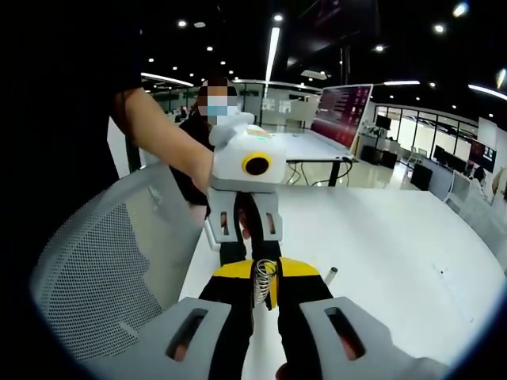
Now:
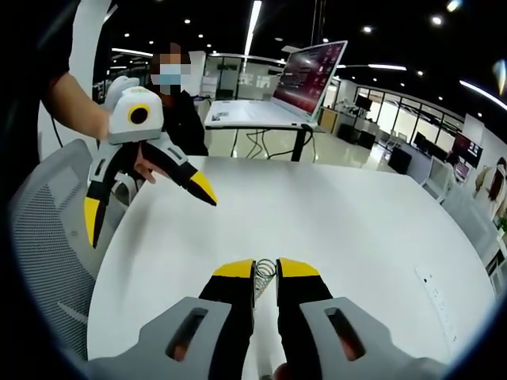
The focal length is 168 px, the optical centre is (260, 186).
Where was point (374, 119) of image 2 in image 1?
[394, 138]
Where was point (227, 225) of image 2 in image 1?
[295, 237]
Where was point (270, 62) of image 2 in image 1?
[291, 87]
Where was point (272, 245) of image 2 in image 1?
[330, 249]
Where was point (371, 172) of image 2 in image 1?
[398, 192]
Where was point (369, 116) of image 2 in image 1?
[389, 135]
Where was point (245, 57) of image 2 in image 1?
[266, 83]
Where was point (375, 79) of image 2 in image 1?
[391, 96]
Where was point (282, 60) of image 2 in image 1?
[302, 84]
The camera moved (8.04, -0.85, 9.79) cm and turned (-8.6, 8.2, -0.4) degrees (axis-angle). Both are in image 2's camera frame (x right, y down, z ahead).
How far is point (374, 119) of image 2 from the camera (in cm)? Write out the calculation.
In image 1: (394, 138)
Lens distortion: too large to triangulate
Depth by eye ≈ 477.7 cm
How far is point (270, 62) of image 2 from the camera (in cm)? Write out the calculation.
In image 1: (291, 87)
Lens distortion: too large to triangulate
Depth by eye ≈ 453.9 cm
